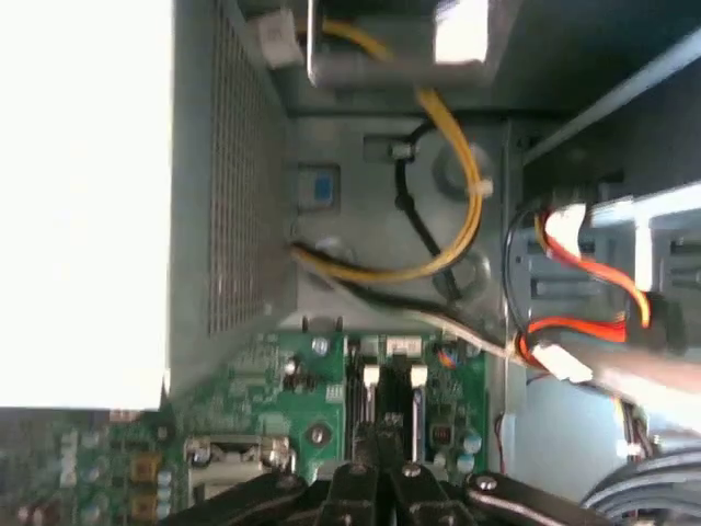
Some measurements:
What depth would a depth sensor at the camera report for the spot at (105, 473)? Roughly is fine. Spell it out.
twenty-one centimetres

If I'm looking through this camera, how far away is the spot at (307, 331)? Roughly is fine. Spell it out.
twenty-one centimetres

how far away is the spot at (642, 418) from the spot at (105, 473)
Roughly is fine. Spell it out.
twenty-four centimetres

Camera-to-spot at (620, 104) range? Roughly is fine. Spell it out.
thirteen centimetres

